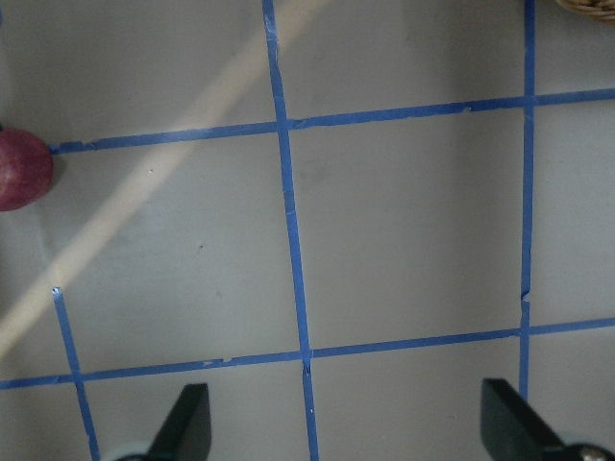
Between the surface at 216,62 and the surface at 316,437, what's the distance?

Approx. 412 mm.

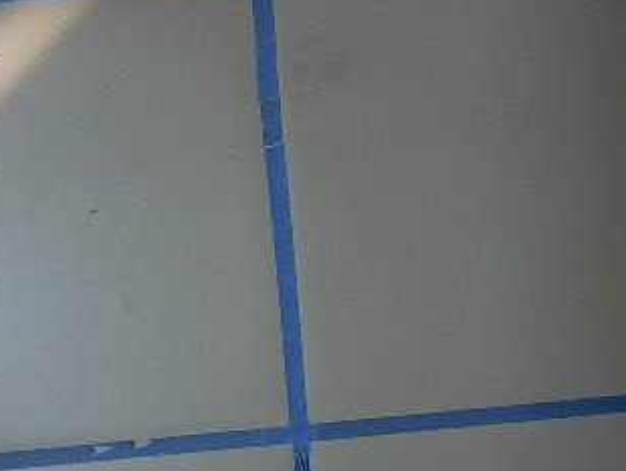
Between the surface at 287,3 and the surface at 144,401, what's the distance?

Approx. 218 mm.

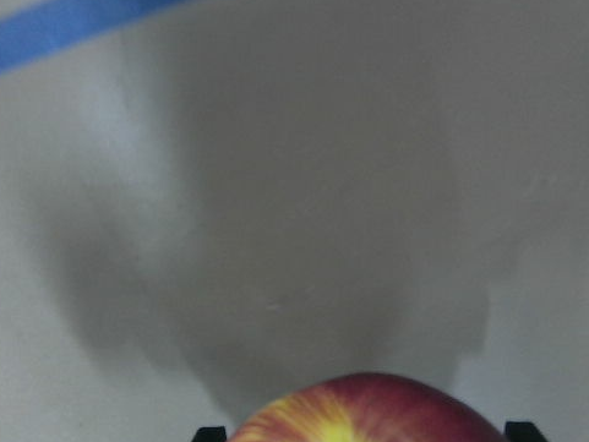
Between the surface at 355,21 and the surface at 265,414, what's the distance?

Approx. 101 mm.

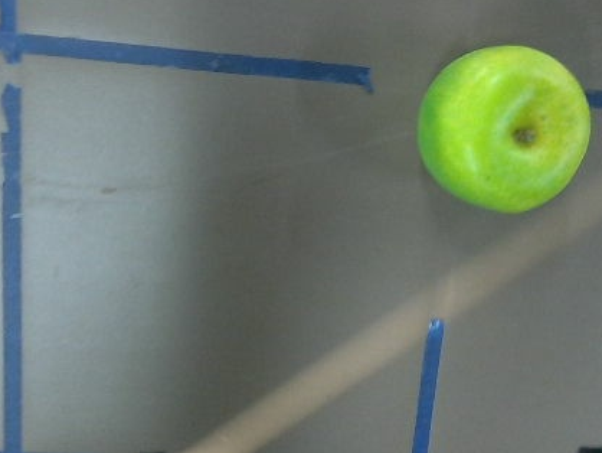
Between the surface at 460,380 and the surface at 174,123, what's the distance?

Approx. 248 mm.

